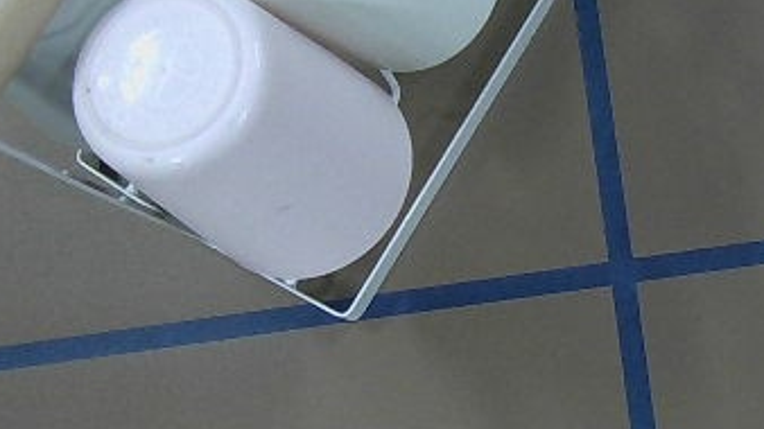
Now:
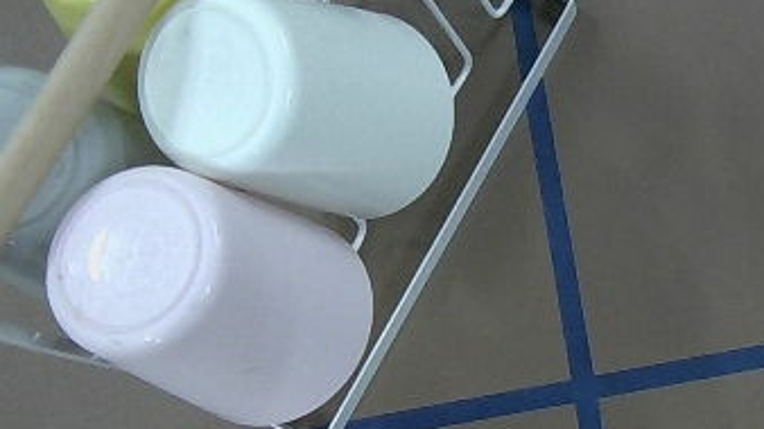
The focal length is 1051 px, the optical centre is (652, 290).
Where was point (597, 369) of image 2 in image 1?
[636, 251]
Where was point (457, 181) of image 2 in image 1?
[495, 52]
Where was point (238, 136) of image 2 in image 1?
out of view
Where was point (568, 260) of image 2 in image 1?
[609, 138]
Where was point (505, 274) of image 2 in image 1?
[542, 149]
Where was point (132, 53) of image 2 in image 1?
out of view
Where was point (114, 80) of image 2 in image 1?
out of view
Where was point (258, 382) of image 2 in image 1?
[293, 224]
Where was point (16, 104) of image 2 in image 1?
out of view
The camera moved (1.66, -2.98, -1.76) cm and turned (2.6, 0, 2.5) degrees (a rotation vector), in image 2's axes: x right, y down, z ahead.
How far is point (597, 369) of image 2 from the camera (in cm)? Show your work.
Same point in image 1: (636, 251)
Lens distortion: small
Without the rotation = (636, 251) rotated by (-2.6, 0, -2.5) degrees = (635, 299)
Parallax in y = 299 - 369 = -70 px
Pixels from centre = 299 - 290 = 9 px
Depth = (focal length * move down - pixels from centre * move ahead) / parallax = (1051 * (-2.98) - 9 * (-1.76)) / (-70) = (-3131.98 - (-15.84)) / (-70) = -3116.14 / (-70) = 44.5 cm
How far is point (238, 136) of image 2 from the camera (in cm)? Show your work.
Same point in image 1: out of view, so can't triangulate
Estimated depth ~ 31.0 cm
